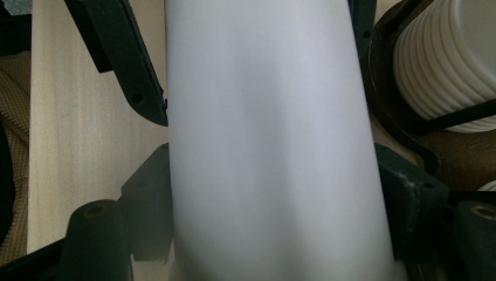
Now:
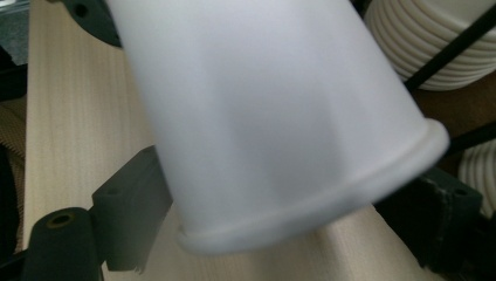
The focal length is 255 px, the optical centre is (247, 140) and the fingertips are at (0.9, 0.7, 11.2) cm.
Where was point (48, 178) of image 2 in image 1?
[52, 169]
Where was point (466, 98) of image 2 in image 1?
[481, 144]
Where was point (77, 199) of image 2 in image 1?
[83, 196]
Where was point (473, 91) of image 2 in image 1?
[489, 138]
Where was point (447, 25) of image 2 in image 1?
[487, 82]
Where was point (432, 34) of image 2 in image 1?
[469, 87]
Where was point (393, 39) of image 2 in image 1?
[428, 82]
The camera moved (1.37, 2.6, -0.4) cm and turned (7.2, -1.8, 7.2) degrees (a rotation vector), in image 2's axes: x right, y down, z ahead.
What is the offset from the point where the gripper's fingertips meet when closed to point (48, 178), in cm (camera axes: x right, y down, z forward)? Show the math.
Same point in image 1: (52, 169)
Lens distortion: small
Corrected for the turn = (52, 169) rotated by (-7.2, 1.8, -7.2) degrees = (66, 225)
Parallax in y = 225 - 178 = 47 px
Pixels from centre = 225 - 140 = 85 px
Depth = (focal length * move down - pixels from centre * move ahead) / parallax = (255 * 2.6 - 85 * (-0.4)) / 47 = (663 - (-34)) / 47 = 697 / 47 = 14.8 cm
Right of the camera ~ -11.7 cm
Down from the camera ~ 2.3 cm
Offset = (right, down, depth) - fingertips = (-11.7, 2.3, 14.8) - (0.9, 0.7, 11.2) = (-12.6, 1.6, 3.6) cm
Between the fingers? no
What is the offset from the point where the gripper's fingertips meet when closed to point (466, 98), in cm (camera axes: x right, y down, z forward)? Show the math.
Same point in image 1: (481, 144)
Lens distortion: small
Corrected for the turn = (481, 144) rotated by (-7.2, 1.8, -7.2) degrees = (497, 146)
Parallax in y = 146 - 98 = 48 px
Pixels from centre = 146 - 140 = 6 px
Depth = (focal length * move down - pixels from centre * move ahead) / parallax = (255 * 2.6 - 6 * (-0.4)) / 48 = (663 - (-2.4)) / 48 = 665.4 / 48 = 13.9 cm
Right of the camera = (x - centre x) * depth / focal length = (466 - 247) * 13.9 / 255 = 11.9 cm
Down from the camera = (y - centre y) * depth / focal length = (98 - 140) * 13.9 / 255 = -2.3 cm
Offset = (right, down, depth) - fingertips = (11.9, -2.3, 13.9) - (0.9, 0.7, 11.2) = (11.0, -3.0, 2.7) cm
Between the fingers? no
